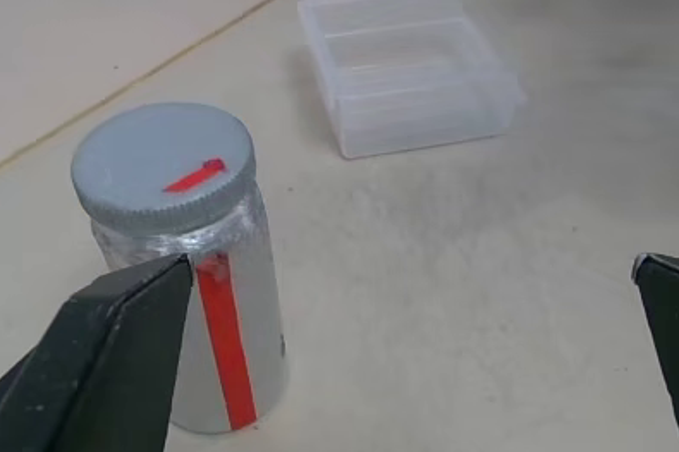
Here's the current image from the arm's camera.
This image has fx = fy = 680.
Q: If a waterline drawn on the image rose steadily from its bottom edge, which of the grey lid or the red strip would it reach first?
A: the red strip
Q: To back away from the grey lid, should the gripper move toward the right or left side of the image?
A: right
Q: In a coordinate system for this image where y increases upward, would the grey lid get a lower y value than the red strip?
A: no
